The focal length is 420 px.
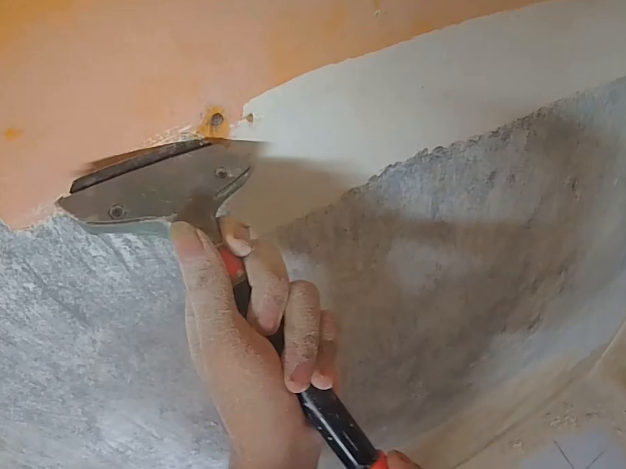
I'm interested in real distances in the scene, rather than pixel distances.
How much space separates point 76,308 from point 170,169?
132 mm

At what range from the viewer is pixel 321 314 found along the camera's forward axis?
8.41 inches

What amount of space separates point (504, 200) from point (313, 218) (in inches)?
9.16

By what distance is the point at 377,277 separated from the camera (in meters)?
0.394

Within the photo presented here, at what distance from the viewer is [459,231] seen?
413 millimetres

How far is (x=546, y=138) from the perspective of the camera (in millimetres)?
386

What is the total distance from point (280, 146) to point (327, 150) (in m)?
0.034

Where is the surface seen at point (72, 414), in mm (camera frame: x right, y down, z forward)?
(-224, 167, 324)

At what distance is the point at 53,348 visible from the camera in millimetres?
269

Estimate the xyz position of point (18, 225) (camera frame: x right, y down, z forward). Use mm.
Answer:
(-171, -11, 205)

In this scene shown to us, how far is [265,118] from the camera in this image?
0.248m

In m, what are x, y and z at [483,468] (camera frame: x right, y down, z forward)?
(0.874, 1.087, 1.705)

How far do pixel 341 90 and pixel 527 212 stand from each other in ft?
1.036

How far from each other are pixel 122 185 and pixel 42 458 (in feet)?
1.174

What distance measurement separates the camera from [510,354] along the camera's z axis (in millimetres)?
767

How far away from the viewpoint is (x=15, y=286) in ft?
0.738

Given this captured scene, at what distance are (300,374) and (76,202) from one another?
142 mm

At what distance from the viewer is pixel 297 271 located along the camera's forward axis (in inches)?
13.32
